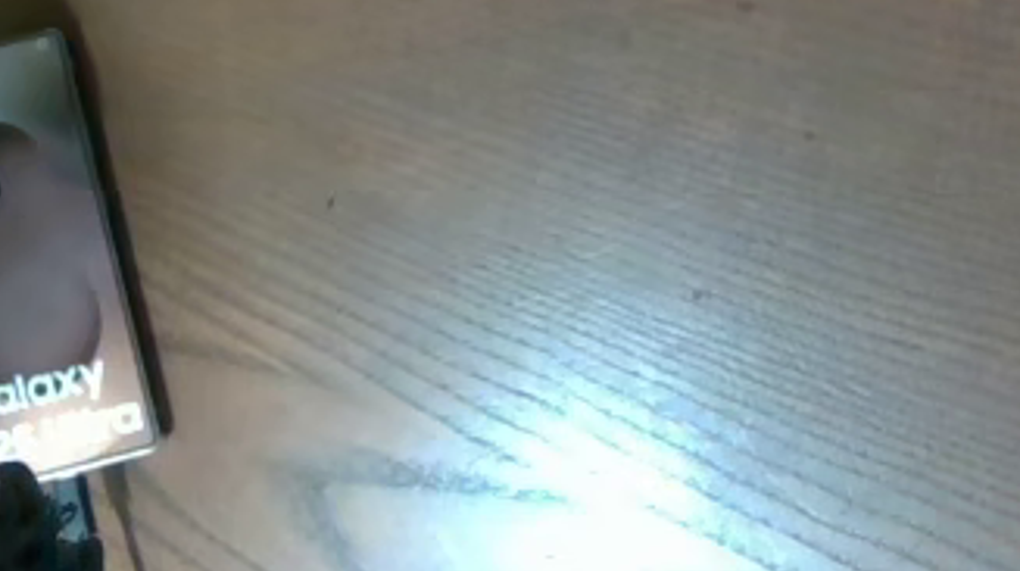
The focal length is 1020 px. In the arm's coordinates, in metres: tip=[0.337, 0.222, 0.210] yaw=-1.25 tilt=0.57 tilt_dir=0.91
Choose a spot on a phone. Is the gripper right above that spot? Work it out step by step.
Phone: at (20, 282)
Going straight down, the gripper lands at: (778, 289)
Error right in the picture ≈ -0.274 m
Error up in the picture ≈ -0.007 m
Picture right, in the arm's axes = (cos(yaw), sin(yaw)) = (cos(-1.25), sin(-1.25)) = (0.315, -0.949)
Picture up, in the arm's axes = (-sin(yaw), cos(yaw)) = (0.949, 0.315)
Move = error right × picture right + error up × picture up = -0.274 × (0.315, -0.949) + (-0.007) × (0.949, 0.315) = (-0.093, 0.258) m
Goal = tip + move = (0.337, 0.222) + (-0.093, 0.258) = (0.244, 0.480) m
Length of the move = √((-0.093)² + 0.258²) = 0.274 m
Lined up (within 0.02 m)? 0.274 ≥ 0.02, so no
